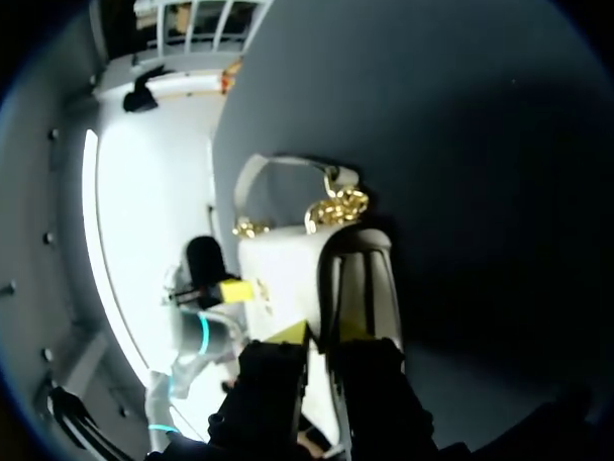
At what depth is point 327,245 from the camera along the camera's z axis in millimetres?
100

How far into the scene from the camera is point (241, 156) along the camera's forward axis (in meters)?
0.355

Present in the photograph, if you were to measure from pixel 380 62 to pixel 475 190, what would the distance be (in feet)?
0.268

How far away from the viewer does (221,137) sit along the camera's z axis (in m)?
0.552

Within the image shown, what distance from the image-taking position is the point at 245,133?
1.037ft

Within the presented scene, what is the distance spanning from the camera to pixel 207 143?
2413 millimetres

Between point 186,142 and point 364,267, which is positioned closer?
point 364,267

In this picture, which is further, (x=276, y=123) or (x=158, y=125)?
(x=158, y=125)

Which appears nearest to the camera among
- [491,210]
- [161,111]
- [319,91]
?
[491,210]

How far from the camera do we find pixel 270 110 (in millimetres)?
217

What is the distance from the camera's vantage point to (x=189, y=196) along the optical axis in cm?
232.1

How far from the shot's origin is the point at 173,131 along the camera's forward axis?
216.6 centimetres

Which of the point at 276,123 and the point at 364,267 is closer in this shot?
the point at 364,267

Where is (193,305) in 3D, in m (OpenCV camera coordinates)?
(-0.177, 0.114, 0.284)

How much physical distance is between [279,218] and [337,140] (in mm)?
130

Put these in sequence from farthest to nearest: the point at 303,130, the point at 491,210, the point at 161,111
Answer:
the point at 161,111 → the point at 303,130 → the point at 491,210

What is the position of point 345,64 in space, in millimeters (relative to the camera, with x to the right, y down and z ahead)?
(23, -106, 104)

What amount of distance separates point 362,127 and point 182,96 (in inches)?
127.46

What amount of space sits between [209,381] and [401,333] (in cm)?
343.1

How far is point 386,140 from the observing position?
9.6 centimetres

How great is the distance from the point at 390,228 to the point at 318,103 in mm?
104

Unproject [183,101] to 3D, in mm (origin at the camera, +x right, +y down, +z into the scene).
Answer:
(-1710, -1767, 2186)

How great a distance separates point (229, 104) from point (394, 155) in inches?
18.49
